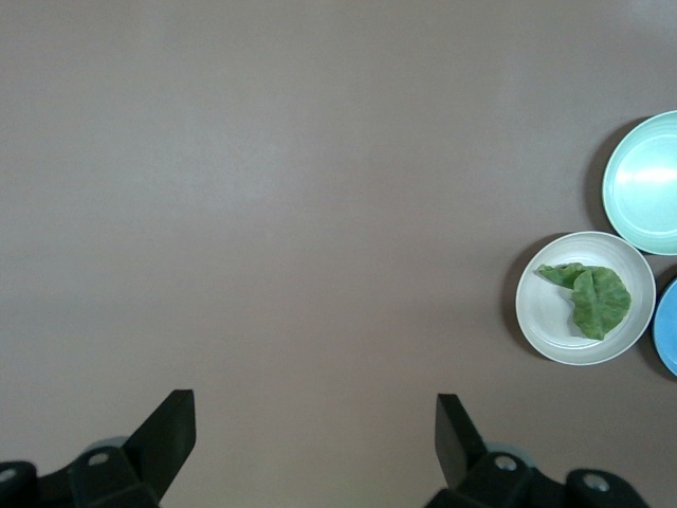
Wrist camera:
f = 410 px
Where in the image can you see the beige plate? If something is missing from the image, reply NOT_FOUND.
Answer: (544, 318)
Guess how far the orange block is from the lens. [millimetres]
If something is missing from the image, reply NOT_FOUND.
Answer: NOT_FOUND
